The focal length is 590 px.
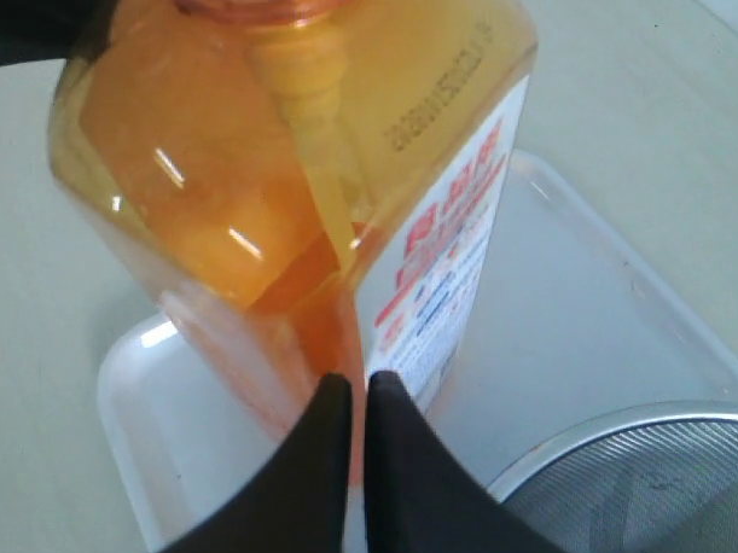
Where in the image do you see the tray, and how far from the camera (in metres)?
[581,304], 0.300 metres

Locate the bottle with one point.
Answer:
(282,173)

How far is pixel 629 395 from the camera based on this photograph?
0.912ft

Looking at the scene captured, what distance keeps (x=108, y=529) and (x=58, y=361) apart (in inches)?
3.39

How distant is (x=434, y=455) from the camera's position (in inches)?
3.25

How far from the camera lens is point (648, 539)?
235 millimetres

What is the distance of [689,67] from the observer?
38.2 cm

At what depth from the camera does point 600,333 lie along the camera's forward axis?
0.960ft

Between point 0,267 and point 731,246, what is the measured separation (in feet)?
1.272

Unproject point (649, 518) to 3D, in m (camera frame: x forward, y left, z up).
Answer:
(0.231, -0.105, -0.091)

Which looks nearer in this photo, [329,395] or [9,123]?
[329,395]

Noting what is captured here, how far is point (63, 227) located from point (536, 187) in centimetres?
26.7

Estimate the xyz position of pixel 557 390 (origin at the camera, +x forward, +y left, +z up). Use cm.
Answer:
(28.0, -8.7, -5.3)

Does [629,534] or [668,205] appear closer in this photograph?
[629,534]

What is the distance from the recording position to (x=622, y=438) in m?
0.190

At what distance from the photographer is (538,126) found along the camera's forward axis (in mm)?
360

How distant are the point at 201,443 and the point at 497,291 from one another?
15.9cm

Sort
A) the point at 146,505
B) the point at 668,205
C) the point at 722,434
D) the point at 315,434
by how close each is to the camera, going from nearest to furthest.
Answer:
1. the point at 315,434
2. the point at 722,434
3. the point at 146,505
4. the point at 668,205

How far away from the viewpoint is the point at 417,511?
0.071 metres
